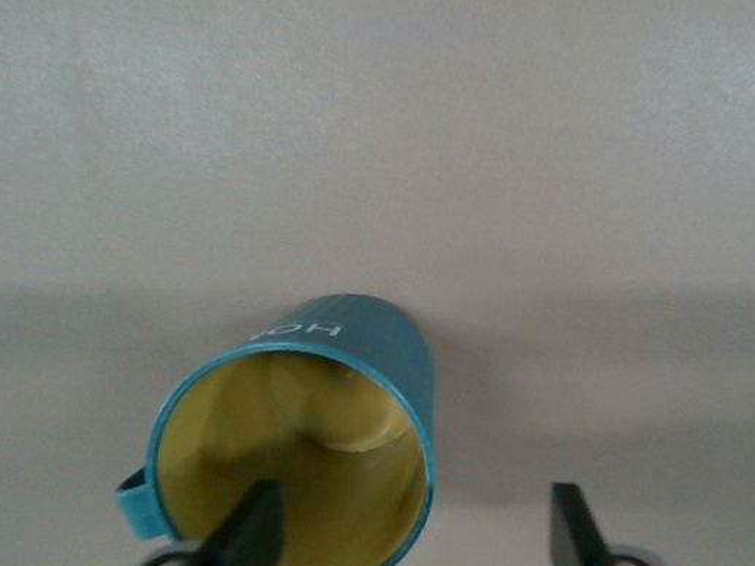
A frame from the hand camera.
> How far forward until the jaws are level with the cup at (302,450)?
approximately 3.4 inches
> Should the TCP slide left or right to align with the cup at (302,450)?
left
